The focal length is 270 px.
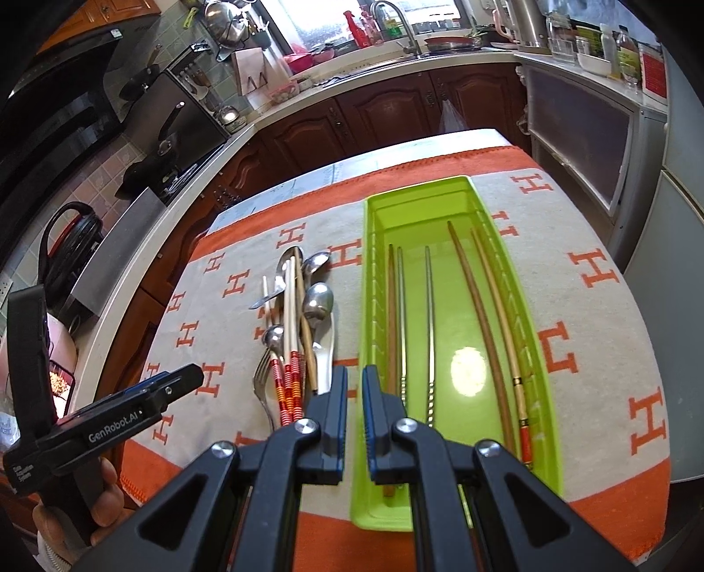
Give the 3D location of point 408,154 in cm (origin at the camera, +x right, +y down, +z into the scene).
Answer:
(9.7, -26.3, 41.6)

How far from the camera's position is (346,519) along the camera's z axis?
15.2 centimetres

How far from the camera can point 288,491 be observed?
54 millimetres

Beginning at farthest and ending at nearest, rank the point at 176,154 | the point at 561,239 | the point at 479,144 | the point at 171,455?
the point at 176,154 → the point at 479,144 → the point at 171,455 → the point at 561,239

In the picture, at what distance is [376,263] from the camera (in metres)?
0.250

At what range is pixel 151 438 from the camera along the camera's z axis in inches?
10.47

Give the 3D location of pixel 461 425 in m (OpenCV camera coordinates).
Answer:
(0.076, 0.086, 0.165)

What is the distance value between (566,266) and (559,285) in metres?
0.027

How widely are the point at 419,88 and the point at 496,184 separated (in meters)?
0.766

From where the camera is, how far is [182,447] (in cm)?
24.0

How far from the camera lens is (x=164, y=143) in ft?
1.928

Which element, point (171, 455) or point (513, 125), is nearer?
point (171, 455)

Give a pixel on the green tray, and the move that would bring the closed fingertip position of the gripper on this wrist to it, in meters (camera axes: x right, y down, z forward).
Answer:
(544,396), offset (0.108, 0.017, -0.010)

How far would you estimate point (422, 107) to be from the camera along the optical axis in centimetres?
78.9

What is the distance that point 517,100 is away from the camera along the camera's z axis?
2.202 feet

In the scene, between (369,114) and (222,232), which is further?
(369,114)

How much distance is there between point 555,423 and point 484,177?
0.318 metres

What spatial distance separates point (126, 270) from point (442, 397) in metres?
0.625
